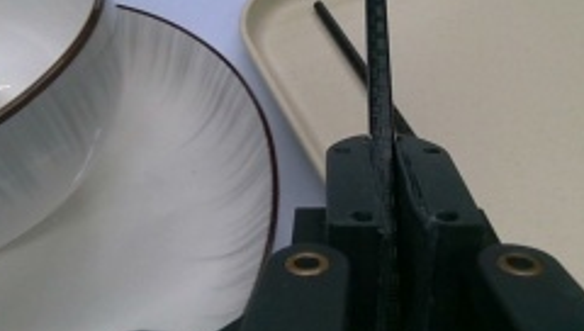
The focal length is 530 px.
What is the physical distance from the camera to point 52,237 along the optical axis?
0.169m

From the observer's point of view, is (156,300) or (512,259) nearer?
(512,259)

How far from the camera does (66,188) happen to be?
142 mm

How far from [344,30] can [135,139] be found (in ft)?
0.326

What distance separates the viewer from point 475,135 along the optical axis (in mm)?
190

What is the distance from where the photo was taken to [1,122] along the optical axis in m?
0.111

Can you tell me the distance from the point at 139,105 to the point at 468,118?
0.398 ft

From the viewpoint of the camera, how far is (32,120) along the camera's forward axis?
0.117 m

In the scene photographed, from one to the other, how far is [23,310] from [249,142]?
0.080 m

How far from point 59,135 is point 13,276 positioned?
6.1cm

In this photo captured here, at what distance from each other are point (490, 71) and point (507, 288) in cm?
16.3

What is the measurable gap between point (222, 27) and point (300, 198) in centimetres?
9.5

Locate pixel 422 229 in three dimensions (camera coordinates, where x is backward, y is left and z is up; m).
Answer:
(-0.076, -0.019, -0.009)

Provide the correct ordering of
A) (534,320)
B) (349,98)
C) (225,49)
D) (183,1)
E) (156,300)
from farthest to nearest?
(183,1) > (225,49) > (349,98) > (156,300) > (534,320)

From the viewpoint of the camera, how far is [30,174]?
0.124m

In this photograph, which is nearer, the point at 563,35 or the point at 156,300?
the point at 156,300

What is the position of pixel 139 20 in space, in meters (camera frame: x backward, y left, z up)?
(-0.193, 0.054, 0.052)

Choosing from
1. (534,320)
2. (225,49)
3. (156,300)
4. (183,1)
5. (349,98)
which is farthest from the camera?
(183,1)

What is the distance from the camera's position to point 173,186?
17.7 cm

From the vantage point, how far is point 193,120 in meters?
0.187

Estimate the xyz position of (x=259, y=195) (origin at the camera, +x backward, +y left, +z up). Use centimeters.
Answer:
(-15.3, 0.9, -0.9)

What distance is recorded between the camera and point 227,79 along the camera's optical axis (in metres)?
0.176

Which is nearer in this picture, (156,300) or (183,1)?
(156,300)
